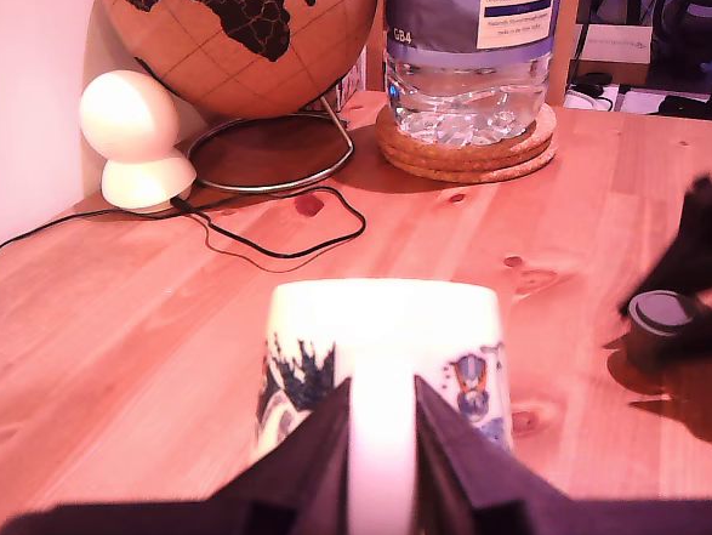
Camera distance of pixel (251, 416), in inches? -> 12.5in
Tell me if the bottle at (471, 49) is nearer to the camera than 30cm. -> no
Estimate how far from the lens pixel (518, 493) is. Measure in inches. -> 3.1in
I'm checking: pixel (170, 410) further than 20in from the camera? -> no
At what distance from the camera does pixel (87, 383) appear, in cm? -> 34.9cm
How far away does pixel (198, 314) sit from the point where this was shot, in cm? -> 39.7cm
